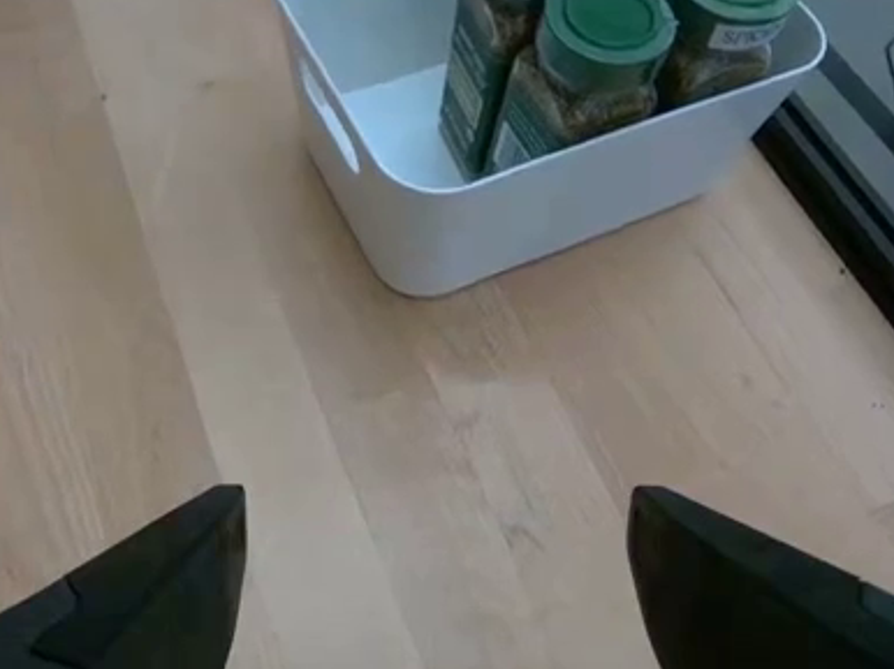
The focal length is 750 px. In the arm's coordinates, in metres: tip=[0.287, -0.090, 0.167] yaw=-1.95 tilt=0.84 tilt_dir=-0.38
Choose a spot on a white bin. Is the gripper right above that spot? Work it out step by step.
White bin: pixel (443, 230)
Spot straight below the gripper: (401, 667)
Offset right in the image ≈ 0.016 m
Offset up in the image ≈ 0.144 m
Image right, in the arm's axes = (cos(yaw), sin(yaw)) = (cos(-1.95), sin(-1.95)) = (-0.370, -0.929)
Image up, in the arm's axes = (-sin(yaw), cos(yaw)) = (0.929, -0.370)
Move = offset right · image right + offset up · image up = 0.016 · (-0.370, -0.929) + 0.144 · (0.929, -0.370) = (0.128, -0.068) m
New position = tip + move = (0.287, -0.090) + (0.128, -0.068) = (0.415, -0.158) m
Distance to move = √(0.128² + (-0.068)²) = 0.145 m
Lined up (within 0.02 m)? 0.145 ≥ 0.02, so no
